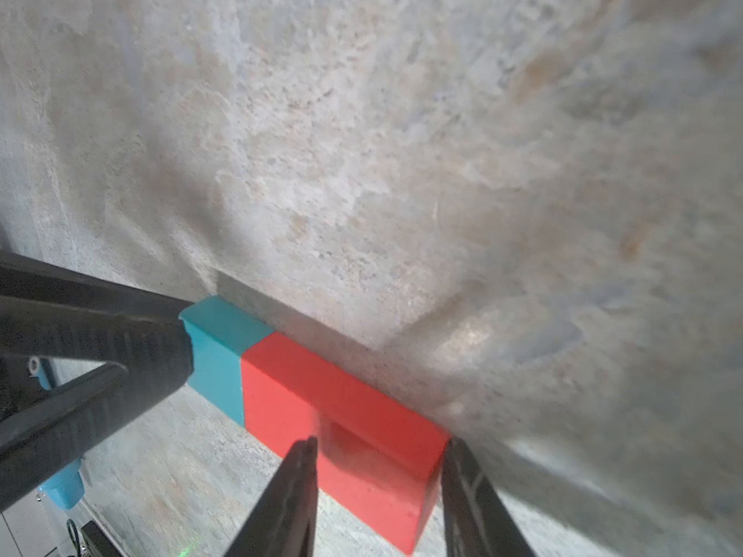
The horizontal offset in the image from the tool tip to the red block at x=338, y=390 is 0.5 in left.
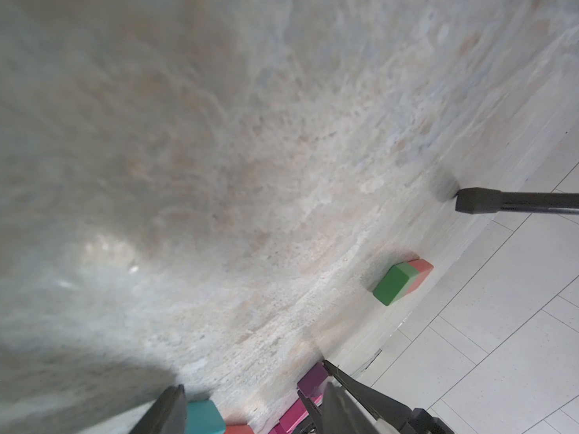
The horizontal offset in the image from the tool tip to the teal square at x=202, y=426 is 0.9 in left.
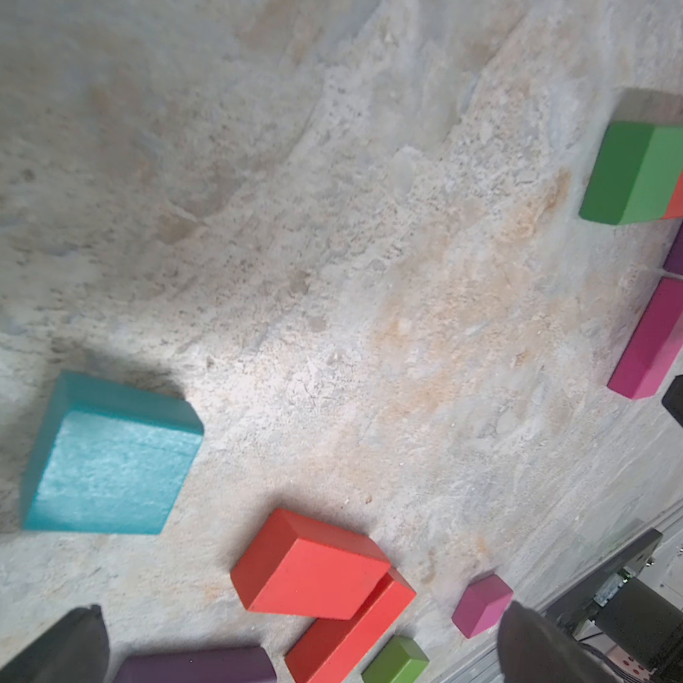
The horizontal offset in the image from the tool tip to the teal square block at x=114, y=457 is 1.6 in left.
